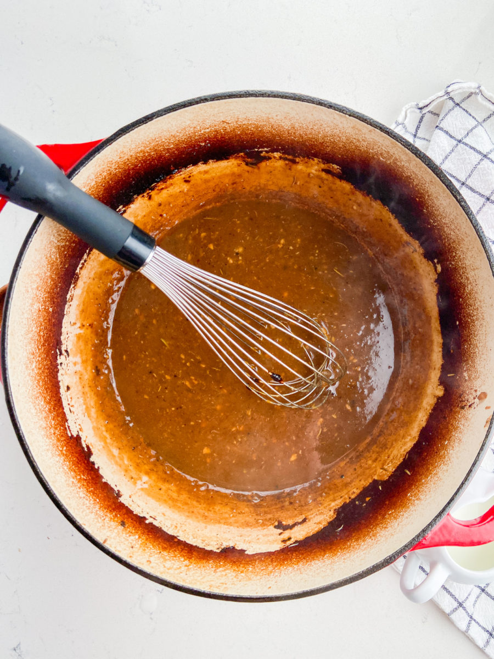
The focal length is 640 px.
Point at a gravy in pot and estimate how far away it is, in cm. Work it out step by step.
Location: (197, 397)
Edges: (141, 516), (361, 193)
Apparent size = √((361 - 141)² + (516 - 193)²) = 391 px
Real size ≈ 21.9 cm
Depth = focal length · real size / apparent size = 640 · 21.9 / 391 = 35.8 cm
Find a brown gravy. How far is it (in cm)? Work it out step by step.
Location: (213, 394)
Edges: (170, 463), (346, 232)
Apparent size = √((346 - 170)² + (463 - 232)²) = 290 px
Real size ≈ 16.4 cm
Depth = focal length · real size / apparent size = 640 · 16.4 / 290 = 36.2 cm
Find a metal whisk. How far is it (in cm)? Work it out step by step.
Location: (253, 334)
Edges: (150, 259), (330, 389)
Apparent size = √((330 - 150)² + (389 - 259)²) = 222 px
Real size ≈ 12.4 cm
Depth = focal length · real size / apparent size = 640 · 12.4 / 222 = 35.7 cm
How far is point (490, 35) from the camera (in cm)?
36.6
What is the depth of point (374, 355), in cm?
36.8
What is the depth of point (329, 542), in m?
0.339
